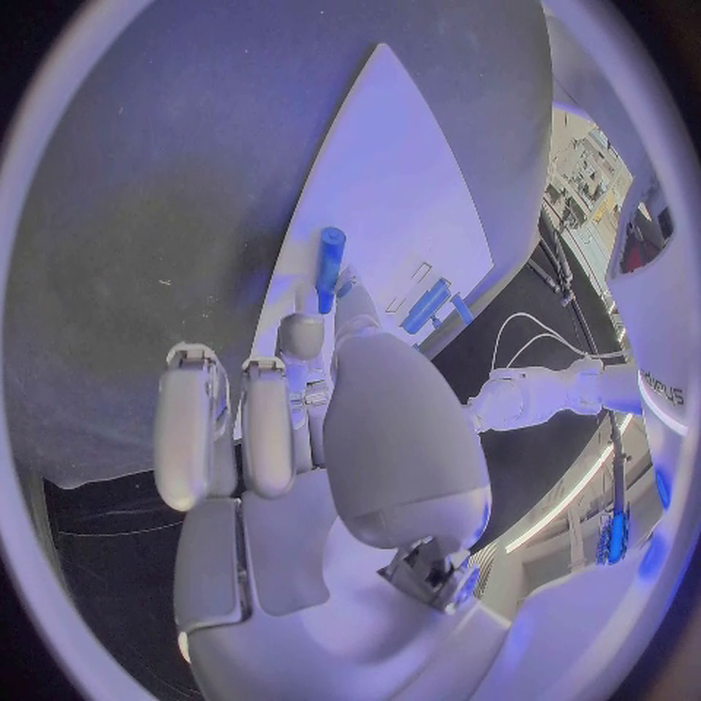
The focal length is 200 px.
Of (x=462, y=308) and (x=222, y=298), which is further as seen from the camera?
(x=462, y=308)

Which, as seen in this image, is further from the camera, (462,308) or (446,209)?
(462,308)

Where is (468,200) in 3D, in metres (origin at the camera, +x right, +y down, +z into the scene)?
(0.113, -0.108, 0.137)

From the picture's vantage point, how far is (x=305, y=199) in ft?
0.28

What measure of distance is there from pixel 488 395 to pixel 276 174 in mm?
467

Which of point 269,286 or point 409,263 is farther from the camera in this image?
point 409,263

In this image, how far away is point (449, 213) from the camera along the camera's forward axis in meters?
0.14

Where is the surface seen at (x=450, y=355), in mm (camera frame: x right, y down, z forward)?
(481, 22, 805)

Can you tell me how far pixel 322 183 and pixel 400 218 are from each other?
2.56 inches

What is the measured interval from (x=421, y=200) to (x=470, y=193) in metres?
0.07

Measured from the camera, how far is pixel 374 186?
0.10 metres

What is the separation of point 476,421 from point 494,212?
1.093 feet

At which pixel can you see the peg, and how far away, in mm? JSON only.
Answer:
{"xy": [330, 262], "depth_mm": 105}

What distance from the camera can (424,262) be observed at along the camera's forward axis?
6.36 inches

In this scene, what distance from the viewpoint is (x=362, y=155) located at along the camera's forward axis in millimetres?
79

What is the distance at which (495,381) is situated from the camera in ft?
1.18

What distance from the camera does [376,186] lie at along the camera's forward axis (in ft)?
0.31

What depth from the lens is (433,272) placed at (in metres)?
0.17
